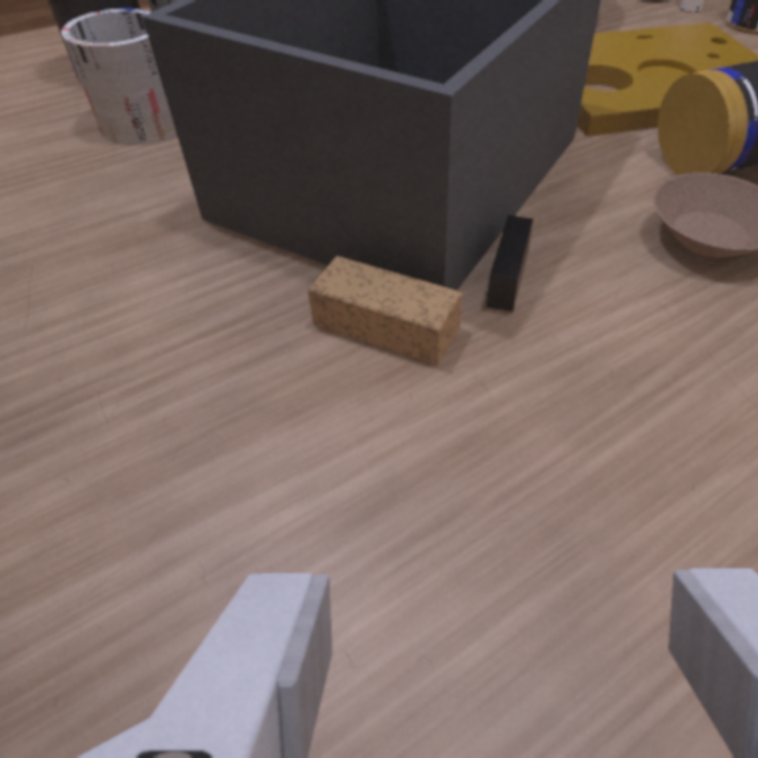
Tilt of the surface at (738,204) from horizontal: 45°
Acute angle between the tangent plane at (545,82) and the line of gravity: 0°
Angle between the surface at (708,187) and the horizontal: 48°
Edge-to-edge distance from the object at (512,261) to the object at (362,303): 0.9 in
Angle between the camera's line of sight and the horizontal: 48°
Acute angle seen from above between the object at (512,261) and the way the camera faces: 20°
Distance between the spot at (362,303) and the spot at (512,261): 3.5 in
